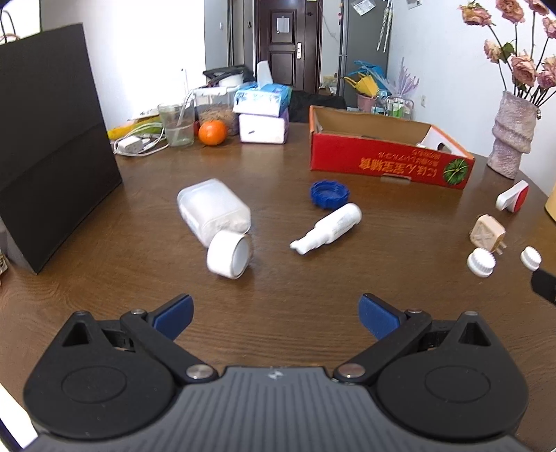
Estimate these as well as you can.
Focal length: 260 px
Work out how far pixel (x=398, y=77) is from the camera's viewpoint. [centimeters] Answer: 205.9
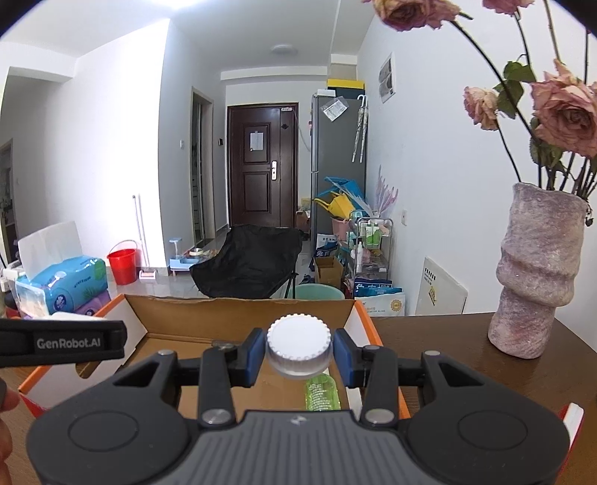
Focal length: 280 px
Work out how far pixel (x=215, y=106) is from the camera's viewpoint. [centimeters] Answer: 358.7
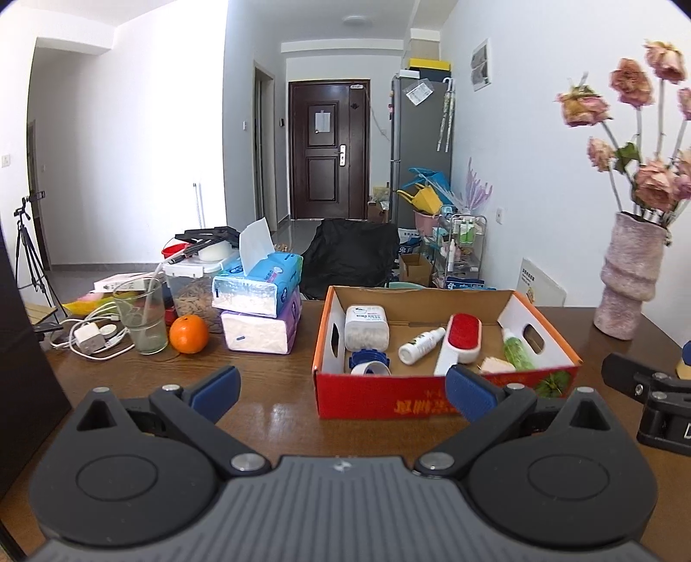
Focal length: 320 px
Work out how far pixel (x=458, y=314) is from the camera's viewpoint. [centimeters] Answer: 52.5
